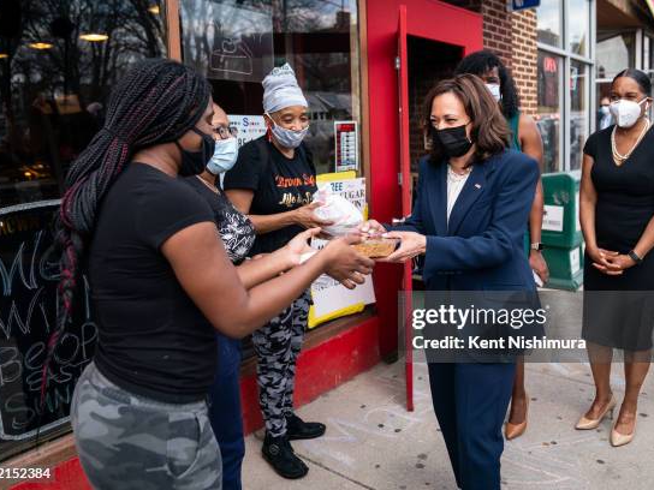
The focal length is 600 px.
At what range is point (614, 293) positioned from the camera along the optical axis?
11.4 ft

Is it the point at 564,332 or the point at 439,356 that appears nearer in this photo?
the point at 439,356

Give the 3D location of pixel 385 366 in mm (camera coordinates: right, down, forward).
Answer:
(455, 951, 4653)

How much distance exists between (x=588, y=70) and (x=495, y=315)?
9.30 meters

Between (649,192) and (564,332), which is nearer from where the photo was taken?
(649,192)

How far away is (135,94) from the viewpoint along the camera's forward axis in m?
1.48

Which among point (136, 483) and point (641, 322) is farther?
point (641, 322)

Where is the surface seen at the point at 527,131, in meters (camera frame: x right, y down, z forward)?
(1.18, -0.67, 3.52)

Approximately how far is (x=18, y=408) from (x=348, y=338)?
7.24 ft

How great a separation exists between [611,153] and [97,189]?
118 inches

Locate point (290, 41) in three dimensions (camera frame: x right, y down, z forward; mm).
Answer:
(-270, -1502, 4405)

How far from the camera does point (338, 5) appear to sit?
4.51 m

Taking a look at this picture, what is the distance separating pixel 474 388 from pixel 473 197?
0.76 meters

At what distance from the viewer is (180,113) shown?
151cm

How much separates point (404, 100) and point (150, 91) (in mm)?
2738

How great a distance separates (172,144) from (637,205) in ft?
9.28

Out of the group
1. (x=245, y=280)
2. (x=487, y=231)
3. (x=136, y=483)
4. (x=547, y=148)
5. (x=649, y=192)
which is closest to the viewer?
(x=136, y=483)

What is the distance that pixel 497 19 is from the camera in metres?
6.20

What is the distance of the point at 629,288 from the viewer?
3455 millimetres

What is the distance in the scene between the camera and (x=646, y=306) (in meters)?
3.42

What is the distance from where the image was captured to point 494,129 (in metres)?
2.36

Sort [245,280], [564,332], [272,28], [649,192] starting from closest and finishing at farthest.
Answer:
[245,280] → [649,192] → [272,28] → [564,332]

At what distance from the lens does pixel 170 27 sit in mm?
3202
